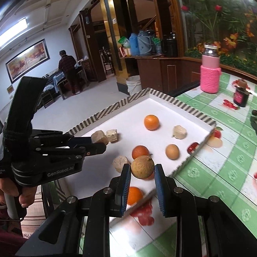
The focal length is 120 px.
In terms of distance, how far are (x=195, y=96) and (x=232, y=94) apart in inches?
7.35

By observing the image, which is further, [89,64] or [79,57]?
[79,57]

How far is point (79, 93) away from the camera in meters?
3.174

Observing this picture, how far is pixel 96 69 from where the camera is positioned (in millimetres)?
3314

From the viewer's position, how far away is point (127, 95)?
226.3 centimetres

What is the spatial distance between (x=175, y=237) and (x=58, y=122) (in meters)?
2.540

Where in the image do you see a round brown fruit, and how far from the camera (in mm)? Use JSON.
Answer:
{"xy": [142, 167], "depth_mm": 107}

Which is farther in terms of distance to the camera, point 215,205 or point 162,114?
point 162,114

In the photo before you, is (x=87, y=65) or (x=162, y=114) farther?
(x=87, y=65)

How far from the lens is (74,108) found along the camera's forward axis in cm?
245.0

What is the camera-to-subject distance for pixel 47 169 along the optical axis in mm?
93

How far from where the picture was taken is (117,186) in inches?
3.22

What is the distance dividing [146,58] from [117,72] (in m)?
0.997

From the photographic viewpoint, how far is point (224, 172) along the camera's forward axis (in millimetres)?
158

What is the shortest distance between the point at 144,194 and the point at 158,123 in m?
0.151

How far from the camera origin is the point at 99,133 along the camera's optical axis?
0.197 m

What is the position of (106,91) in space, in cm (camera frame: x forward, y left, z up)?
(273.2, 52.7, 87.6)

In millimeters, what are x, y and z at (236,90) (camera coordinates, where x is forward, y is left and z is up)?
(279, -364, 143)
